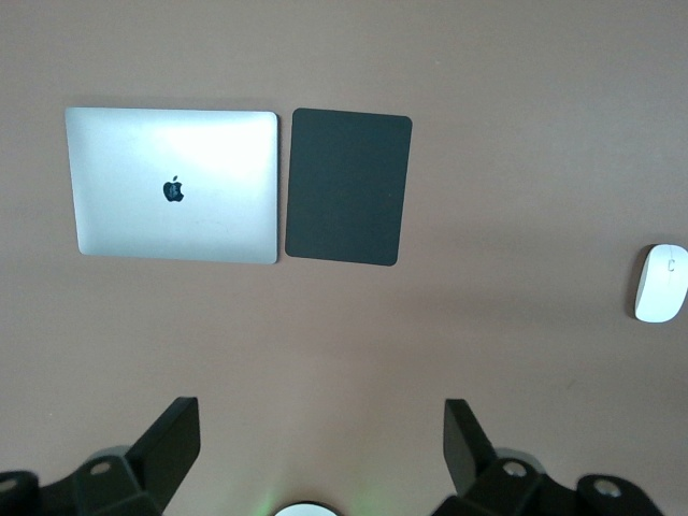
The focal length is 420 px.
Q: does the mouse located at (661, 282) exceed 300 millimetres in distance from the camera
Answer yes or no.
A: yes
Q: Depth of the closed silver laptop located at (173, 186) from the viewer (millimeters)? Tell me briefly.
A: About 594 millimetres from the camera.
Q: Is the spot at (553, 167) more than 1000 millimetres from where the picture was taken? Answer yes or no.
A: no
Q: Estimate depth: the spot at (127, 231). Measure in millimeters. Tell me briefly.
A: The spot at (127, 231) sits about 616 millimetres away.
